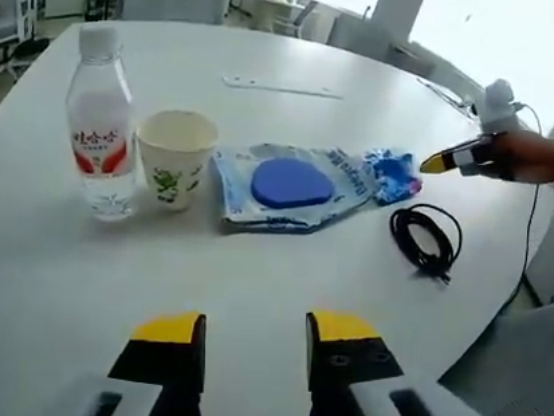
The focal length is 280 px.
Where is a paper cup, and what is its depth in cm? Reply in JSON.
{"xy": [177, 138], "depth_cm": 26.4}
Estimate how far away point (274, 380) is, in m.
0.178
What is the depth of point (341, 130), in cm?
50.5
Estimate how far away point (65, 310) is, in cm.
17.0
